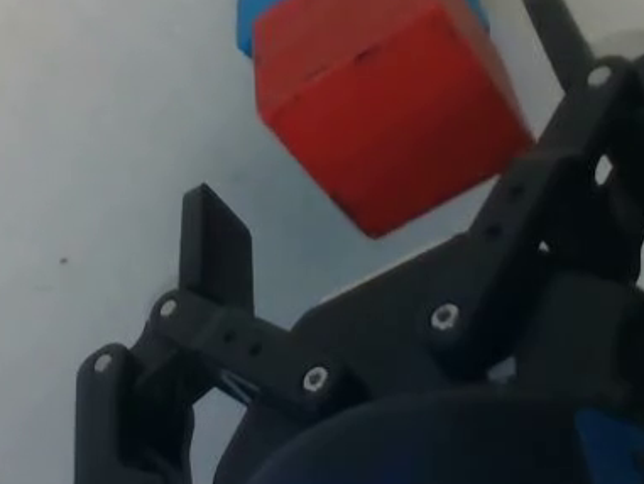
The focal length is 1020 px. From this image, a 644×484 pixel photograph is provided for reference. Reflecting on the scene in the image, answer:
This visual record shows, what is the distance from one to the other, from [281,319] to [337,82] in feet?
0.641

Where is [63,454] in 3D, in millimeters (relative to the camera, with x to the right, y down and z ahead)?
(-117, 96, 460)

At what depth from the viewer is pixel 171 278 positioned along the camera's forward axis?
399 millimetres

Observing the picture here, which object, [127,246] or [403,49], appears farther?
[127,246]

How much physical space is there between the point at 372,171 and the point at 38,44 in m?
0.141

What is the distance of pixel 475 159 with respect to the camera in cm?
25.1

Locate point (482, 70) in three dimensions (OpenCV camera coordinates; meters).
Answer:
(0.036, -0.039, 0.235)

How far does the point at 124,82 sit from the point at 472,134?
0.143m

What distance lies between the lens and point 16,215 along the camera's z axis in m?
0.374

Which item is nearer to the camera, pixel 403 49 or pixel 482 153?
pixel 403 49

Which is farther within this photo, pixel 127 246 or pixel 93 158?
pixel 127 246

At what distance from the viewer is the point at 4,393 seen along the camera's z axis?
432 mm

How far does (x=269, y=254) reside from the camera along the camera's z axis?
394mm

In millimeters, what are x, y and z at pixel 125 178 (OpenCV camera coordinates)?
(-71, -23, 367)

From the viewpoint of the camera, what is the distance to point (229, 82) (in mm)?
346

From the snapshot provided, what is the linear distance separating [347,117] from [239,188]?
0.138 metres

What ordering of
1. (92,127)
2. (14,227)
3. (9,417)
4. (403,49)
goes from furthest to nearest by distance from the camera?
(9,417) → (14,227) → (92,127) → (403,49)

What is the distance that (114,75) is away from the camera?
0.341m

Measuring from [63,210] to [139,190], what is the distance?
3.0cm

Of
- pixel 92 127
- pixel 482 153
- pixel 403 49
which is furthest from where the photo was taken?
pixel 92 127

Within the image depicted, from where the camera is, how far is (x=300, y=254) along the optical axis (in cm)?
39.5

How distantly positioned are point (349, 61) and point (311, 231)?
16.2 centimetres

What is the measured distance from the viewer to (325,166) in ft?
0.817
